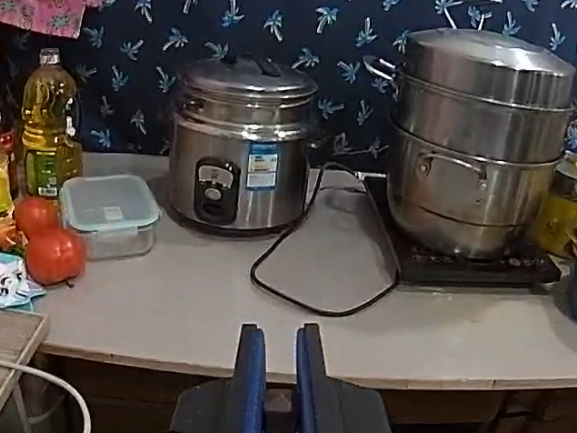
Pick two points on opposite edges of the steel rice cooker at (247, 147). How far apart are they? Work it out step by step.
Physical span ~ 22.0 cm
Endpoints: (172, 144), (308, 150)
Span in the image = sqrt((308 - 172)**2 + (150 - 144)**2) = 136 px
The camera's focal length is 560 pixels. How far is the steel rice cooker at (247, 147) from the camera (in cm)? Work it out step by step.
Distance = focal length * physical span / span in the image = 560 * 22.0 / 136 = 90.6 cm
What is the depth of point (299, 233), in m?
0.966
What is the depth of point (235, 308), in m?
0.748
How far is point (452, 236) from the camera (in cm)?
82.4
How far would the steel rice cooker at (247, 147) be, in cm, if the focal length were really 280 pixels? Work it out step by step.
Distance = focal length * physical span / span in the image = 280 * 22.0 / 136 = 45.3 cm
